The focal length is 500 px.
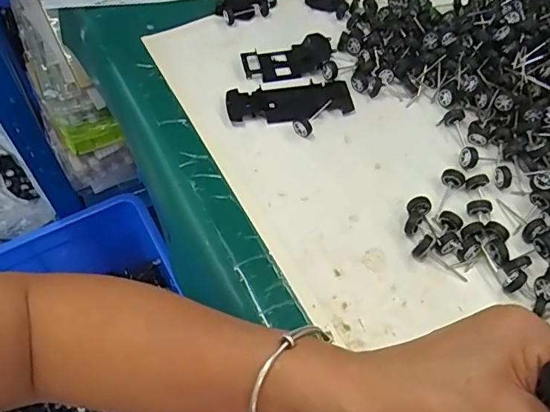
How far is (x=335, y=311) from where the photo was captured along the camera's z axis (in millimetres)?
382

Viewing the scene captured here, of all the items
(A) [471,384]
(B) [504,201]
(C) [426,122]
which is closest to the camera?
(A) [471,384]

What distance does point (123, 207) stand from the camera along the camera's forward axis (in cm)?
99.6

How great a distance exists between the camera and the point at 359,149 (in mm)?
478

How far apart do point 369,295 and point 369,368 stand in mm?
144

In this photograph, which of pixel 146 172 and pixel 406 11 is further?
pixel 146 172

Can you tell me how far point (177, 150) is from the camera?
473 millimetres

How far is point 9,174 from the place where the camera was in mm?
1175

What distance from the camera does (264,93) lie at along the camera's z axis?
51.7cm

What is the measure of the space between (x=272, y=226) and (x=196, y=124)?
0.455ft

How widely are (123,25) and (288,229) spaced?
351 mm

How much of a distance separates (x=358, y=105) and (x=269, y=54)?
119 millimetres

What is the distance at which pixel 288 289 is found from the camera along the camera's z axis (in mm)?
393

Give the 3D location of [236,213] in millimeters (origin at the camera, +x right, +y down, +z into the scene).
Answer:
(-33, 7, 434)

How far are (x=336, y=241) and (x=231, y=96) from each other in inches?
7.55

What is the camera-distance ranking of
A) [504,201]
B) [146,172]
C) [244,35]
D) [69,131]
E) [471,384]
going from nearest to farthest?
[471,384], [504,201], [244,35], [69,131], [146,172]

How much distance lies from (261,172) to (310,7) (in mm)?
260

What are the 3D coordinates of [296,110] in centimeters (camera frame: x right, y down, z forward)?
(2.1, -9.4, 49.4)

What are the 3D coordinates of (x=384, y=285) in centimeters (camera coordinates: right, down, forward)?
(8.6, 6.2, 39.3)

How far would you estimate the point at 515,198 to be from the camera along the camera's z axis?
0.445 meters

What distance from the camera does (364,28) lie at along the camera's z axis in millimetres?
565

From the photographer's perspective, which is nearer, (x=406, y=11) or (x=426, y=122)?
(x=426, y=122)

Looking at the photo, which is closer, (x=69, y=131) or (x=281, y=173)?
(x=281, y=173)
